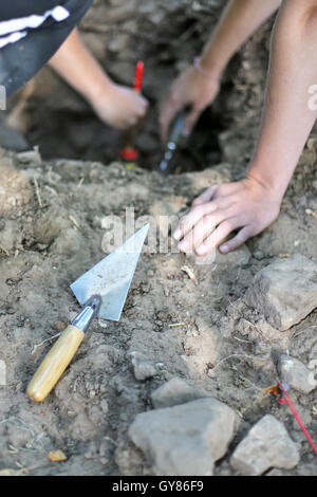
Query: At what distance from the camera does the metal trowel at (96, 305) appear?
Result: About 85.3 cm.
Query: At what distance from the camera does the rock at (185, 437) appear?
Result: About 72.9 cm.
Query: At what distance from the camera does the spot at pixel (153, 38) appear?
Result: About 129.7 cm.
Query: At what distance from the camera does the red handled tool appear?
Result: About 123.3 cm.
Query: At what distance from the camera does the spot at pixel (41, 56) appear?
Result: About 100.7 cm.
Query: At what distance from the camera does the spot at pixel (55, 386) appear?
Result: About 81.0 cm.
